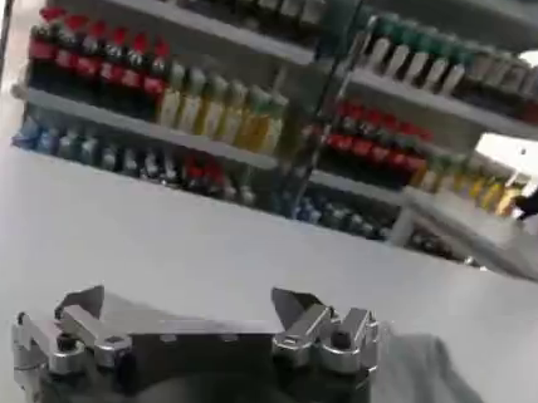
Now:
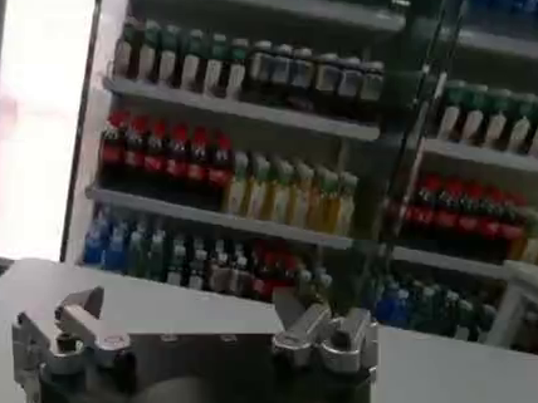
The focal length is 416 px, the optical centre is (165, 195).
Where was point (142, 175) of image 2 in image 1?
[75, 77]
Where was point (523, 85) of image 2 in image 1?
[449, 25]
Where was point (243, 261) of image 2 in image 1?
[172, 174]
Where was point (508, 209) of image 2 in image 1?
[416, 143]
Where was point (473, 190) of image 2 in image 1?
[389, 123]
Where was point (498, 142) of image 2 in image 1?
[417, 78]
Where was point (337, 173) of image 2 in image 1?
[270, 94]
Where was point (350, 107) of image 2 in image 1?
[290, 28]
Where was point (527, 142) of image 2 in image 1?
[441, 82]
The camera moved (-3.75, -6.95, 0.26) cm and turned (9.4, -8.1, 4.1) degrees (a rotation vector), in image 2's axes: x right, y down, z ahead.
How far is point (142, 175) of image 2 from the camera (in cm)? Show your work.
In image 1: (75, 77)
Lens distortion: small
Corrected for the turn = (75, 77) rotated by (-9.4, 8.1, -4.1) degrees = (132, 154)
Shift in y = 154 - 175 = -21 px
Pixels from centre = 154 - 195 = -41 px
Depth = (focal length × move down - pixels from centre × move ahead) / shift = (416 × (-6.95) - (-41) × 0.26) / (-21) = (-2891.2 - (-10.66)) / (-21) = -2880.54 / (-21) = 137.2 cm
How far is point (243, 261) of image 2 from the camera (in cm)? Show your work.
In image 1: (172, 174)
Lens distortion: small
Corrected for the turn = (172, 174) rotated by (-9.4, 8.1, -4.1) degrees = (233, 240)
Shift in y = 240 - 261 = -21 px
Pixels from centre = 240 - 195 = 45 px
Depth = (focal length × move down - pixels from centre × move ahead) / shift = (416 × (-6.95) - 45 × 0.26) / (-21) = (-2891.2 - 11.7) / (-21) = -2902.9 / (-21) = 138.2 cm
